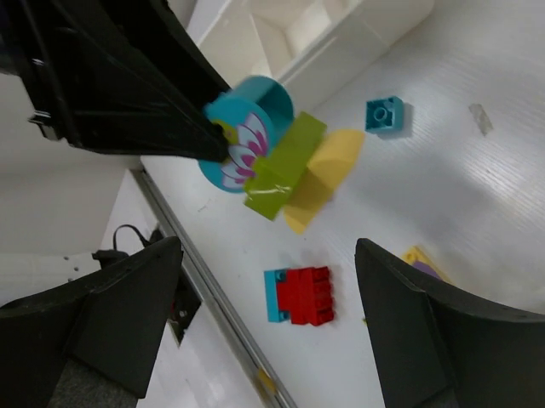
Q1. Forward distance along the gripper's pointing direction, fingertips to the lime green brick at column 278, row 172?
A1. approximately 3.1 centimeters

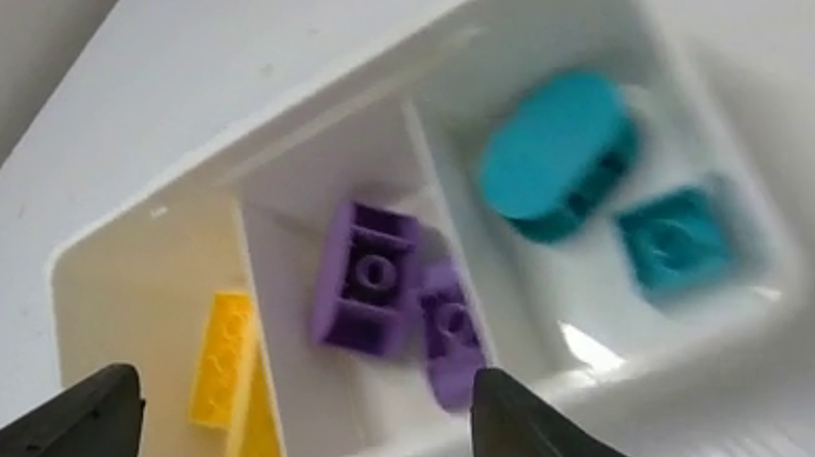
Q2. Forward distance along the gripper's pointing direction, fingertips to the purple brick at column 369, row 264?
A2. approximately 13.7 centimeters

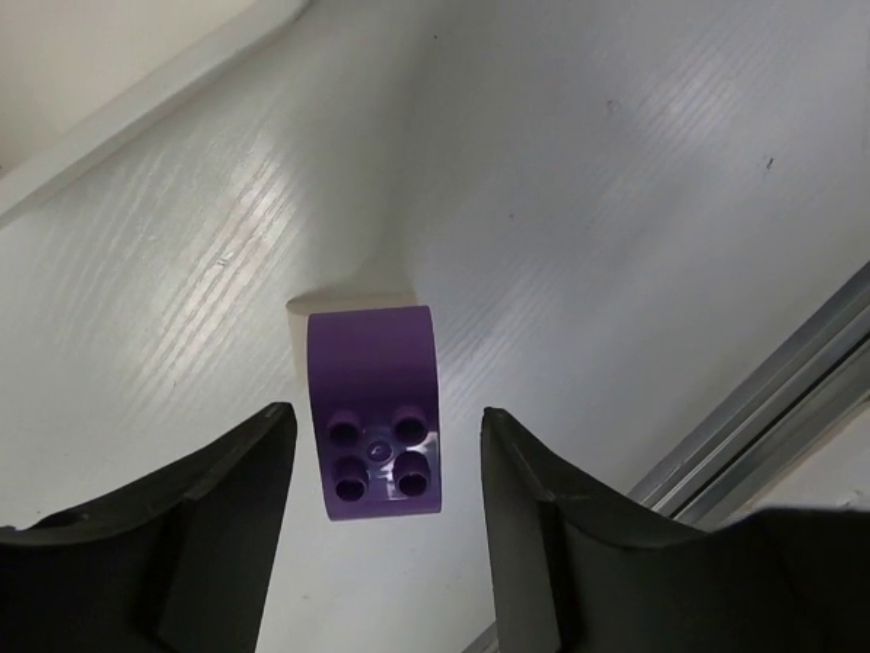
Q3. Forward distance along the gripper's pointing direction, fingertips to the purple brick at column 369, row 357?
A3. approximately 0.6 centimeters

